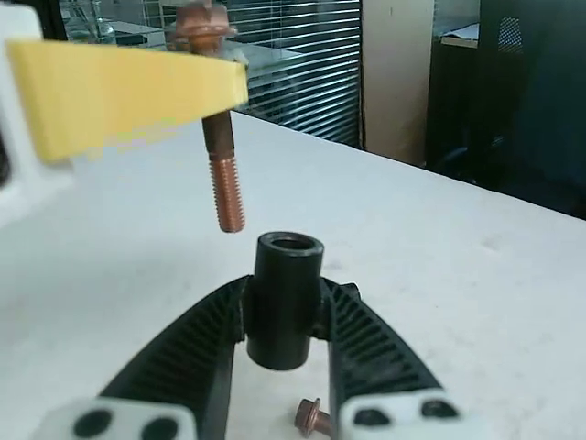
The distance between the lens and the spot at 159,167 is 48.4 cm.
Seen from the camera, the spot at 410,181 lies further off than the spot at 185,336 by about 35.5 cm.
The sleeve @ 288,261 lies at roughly 11.7 cm from the camera.
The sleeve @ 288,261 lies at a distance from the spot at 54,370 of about 21.0 cm.
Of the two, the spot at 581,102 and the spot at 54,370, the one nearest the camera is the spot at 54,370.
